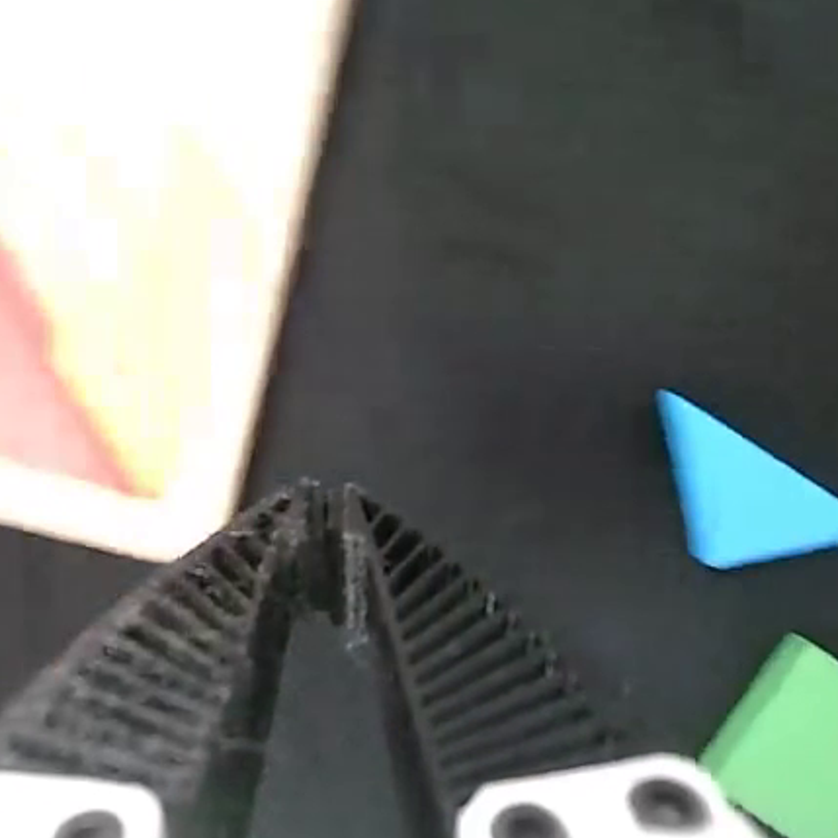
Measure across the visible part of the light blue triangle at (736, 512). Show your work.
True size ≈ 2.5 cm
Edges: (703, 564), (774, 456)
Apparent size = √((774 − 703)² + (564 − 456)²) = 129 px
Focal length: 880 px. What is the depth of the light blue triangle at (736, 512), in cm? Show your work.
Distance = focal length × true size / apparent size = 880 × 2.5 / 129 = 17.1 cm
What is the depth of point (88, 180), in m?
0.167
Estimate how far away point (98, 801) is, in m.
0.075
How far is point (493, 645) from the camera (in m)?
0.098
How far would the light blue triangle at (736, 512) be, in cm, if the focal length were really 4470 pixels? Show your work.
Distance = focal length × true size / apparent size = 4470 × 2.5 / 129 = 86.6 cm
